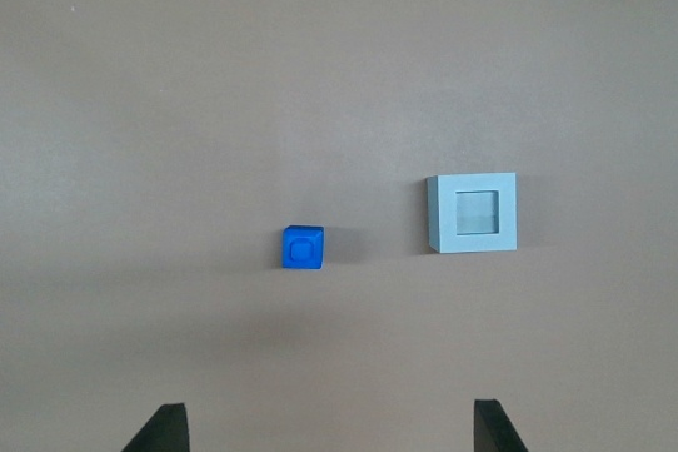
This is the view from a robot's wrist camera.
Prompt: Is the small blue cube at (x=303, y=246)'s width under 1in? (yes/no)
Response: No.

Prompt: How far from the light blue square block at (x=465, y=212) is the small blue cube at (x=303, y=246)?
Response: 7.7in.

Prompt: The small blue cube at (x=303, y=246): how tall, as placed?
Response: 2.9in.

